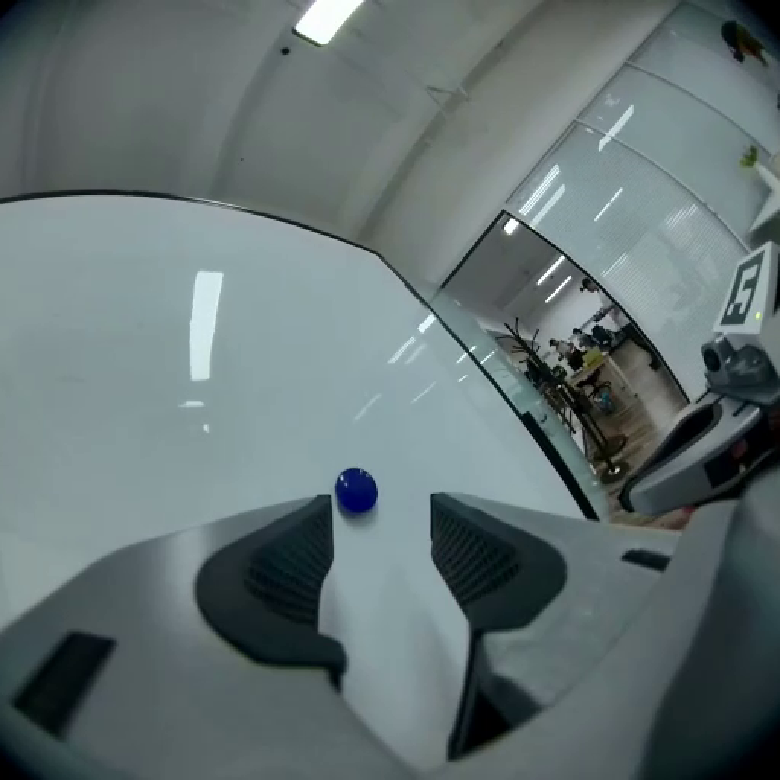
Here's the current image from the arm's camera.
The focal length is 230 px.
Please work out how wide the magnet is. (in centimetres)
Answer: Roughly 2.6 centimeters
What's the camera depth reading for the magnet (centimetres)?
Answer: Roughly 13.7 centimeters
